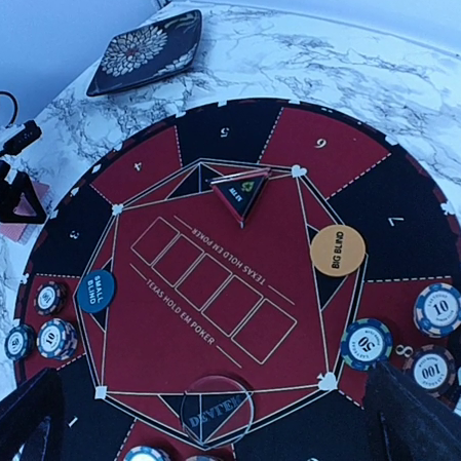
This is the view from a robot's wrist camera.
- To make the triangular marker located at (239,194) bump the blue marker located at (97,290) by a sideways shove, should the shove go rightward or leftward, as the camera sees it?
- Leftward
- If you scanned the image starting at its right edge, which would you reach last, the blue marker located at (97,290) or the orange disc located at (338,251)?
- The blue marker
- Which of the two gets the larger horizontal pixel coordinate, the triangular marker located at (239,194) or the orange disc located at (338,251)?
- The orange disc
